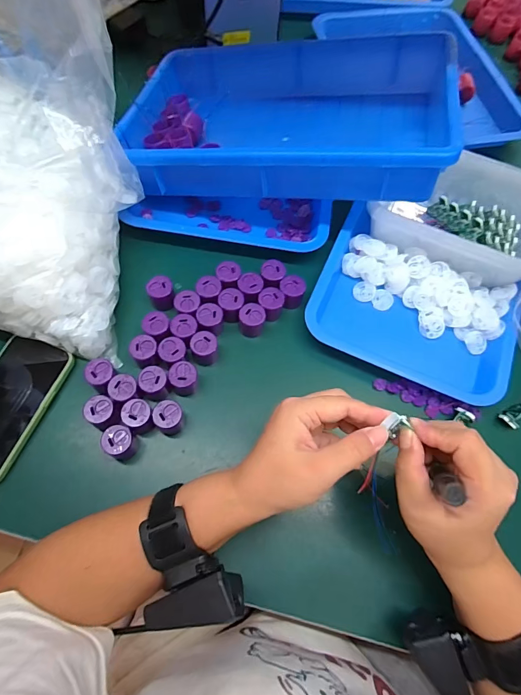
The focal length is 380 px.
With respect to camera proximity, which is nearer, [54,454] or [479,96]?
[54,454]

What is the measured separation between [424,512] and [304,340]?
0.743 ft

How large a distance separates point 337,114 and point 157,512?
1.738 feet

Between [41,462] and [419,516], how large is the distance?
13.48 inches

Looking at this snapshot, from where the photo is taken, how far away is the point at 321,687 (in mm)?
261

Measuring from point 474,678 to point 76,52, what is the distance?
0.67 m

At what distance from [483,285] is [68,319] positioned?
1.560 feet

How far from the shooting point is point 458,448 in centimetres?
25.3

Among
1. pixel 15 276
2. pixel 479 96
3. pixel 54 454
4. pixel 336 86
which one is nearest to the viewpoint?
pixel 15 276

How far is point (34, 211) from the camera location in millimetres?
334

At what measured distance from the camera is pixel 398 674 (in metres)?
0.41

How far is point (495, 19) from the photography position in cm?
72.3

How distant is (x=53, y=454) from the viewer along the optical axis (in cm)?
37.0

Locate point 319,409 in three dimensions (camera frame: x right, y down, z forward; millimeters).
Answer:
(43, 46, 277)

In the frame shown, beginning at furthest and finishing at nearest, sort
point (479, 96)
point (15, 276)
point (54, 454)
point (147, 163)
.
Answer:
point (479, 96) > point (147, 163) > point (54, 454) > point (15, 276)

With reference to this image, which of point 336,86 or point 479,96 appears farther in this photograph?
point 479,96

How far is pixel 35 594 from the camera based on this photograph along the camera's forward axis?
0.26m

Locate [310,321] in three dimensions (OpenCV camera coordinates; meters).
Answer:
(0.054, -0.028, 0.420)

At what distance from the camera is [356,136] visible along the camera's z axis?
49.1cm

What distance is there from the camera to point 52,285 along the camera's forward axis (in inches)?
13.86

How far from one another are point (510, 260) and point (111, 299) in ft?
1.42

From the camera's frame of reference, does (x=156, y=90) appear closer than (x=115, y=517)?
No

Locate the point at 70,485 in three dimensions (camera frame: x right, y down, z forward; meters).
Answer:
(-0.188, 0.137, 0.364)
